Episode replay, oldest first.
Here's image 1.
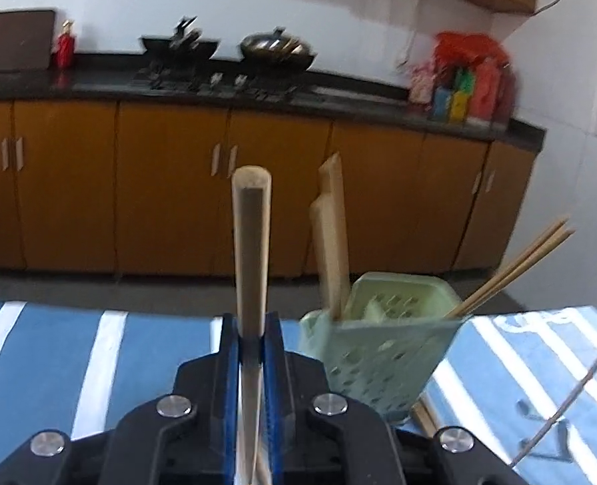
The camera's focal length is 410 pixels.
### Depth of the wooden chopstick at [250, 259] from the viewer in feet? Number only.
0.3

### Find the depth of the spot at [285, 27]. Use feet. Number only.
5.7

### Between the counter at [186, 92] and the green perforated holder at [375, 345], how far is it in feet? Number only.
3.9

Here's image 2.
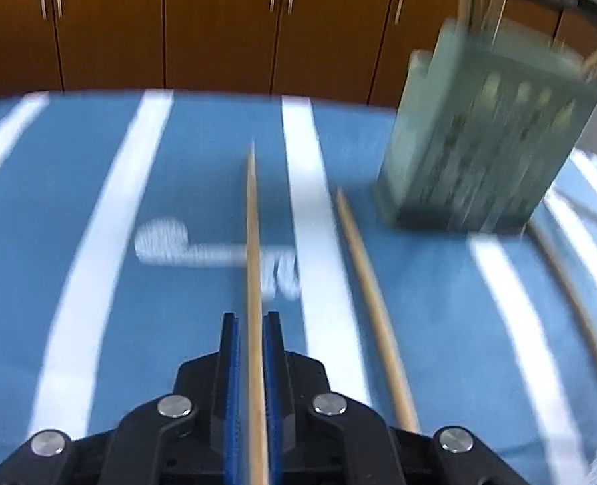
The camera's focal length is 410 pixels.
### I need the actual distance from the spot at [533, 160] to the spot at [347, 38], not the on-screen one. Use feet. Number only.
4.0

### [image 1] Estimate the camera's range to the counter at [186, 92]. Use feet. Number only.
4.1

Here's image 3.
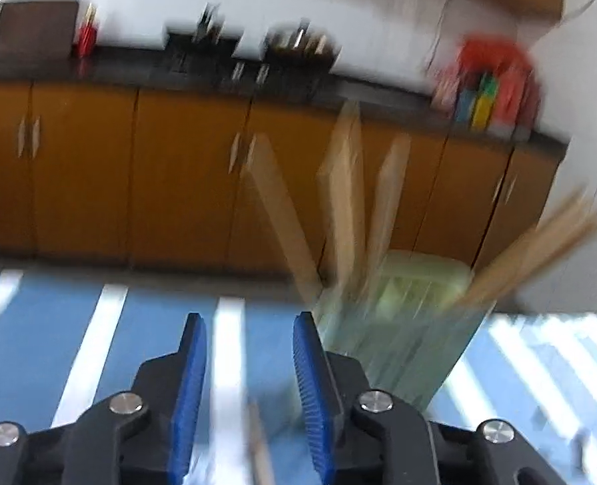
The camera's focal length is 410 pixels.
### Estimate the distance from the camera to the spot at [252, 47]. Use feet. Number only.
5.6

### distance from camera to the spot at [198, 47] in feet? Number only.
4.3

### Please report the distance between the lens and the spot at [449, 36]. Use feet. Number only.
6.2

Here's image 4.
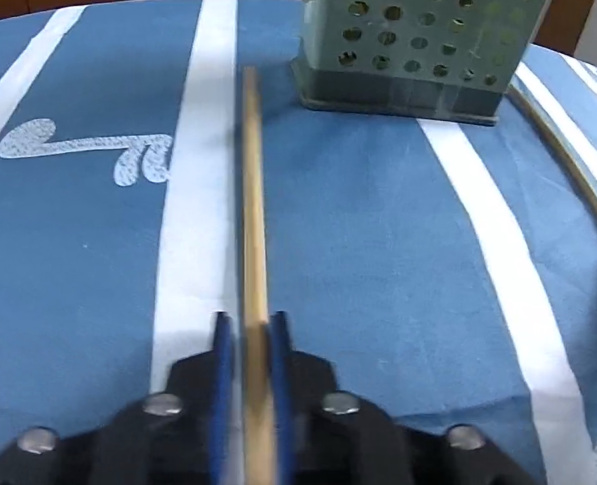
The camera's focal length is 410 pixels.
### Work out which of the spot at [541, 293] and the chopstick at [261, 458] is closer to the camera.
chopstick at [261, 458]

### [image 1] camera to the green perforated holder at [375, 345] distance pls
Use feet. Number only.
1.0

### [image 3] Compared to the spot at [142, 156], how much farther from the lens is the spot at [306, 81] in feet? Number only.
0.8

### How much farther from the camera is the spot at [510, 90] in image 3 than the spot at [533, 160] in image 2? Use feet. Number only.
4.7

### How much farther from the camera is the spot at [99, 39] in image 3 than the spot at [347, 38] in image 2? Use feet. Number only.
0.8

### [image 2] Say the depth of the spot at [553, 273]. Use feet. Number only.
0.9

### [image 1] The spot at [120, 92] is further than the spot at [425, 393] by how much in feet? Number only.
2.4

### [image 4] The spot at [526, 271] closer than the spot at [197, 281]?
No

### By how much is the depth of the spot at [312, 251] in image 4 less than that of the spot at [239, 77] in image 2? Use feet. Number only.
3.8

